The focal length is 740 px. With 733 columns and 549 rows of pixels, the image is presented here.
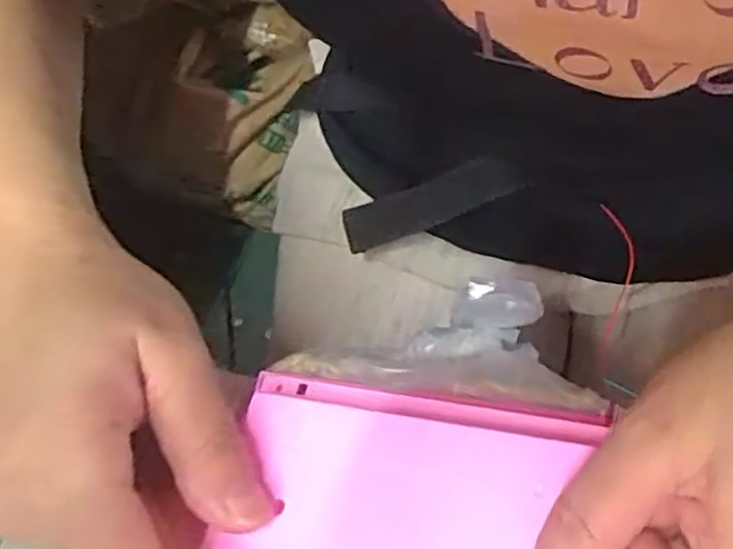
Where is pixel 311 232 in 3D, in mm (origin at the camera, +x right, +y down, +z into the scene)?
(-27, -25, 435)

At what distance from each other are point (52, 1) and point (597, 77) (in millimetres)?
224

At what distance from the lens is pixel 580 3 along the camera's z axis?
185mm

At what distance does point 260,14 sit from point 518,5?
0.732 metres

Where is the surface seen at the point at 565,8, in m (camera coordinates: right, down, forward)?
(0.053, -0.072, 0.189)

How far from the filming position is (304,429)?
0.251 metres

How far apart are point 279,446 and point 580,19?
0.159 metres

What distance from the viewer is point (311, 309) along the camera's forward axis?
1.358 feet

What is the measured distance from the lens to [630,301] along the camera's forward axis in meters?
0.383

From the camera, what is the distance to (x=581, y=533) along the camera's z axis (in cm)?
19.3

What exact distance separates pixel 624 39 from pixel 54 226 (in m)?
0.189

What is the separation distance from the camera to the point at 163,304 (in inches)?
9.75

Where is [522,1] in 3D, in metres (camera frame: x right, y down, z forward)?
(0.042, -0.074, 0.192)

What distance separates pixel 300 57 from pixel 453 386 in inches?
29.56

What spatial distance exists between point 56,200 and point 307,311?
0.167 m

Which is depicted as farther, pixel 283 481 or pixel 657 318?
pixel 657 318

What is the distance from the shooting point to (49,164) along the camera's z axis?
0.916ft

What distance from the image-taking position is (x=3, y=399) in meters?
0.233

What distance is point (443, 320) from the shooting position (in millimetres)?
390
